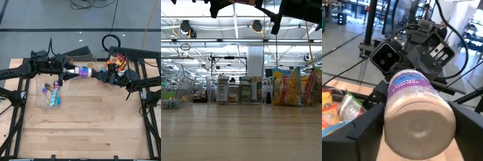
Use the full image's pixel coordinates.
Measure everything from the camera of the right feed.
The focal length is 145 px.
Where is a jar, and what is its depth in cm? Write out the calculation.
Position in the image: (413, 93)
Opposite edges: (384, 110), (456, 121)
Size in the image = √((456 - 384)² + (121 - 110)²) = 73 px
Actual size ≈ 4.4 cm
Depth = focal length × actual size / size in the image = 145 × 4.4 / 73 = 8.7 cm
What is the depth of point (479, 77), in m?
3.930
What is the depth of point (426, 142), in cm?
9.0
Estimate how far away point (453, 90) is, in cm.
89.9
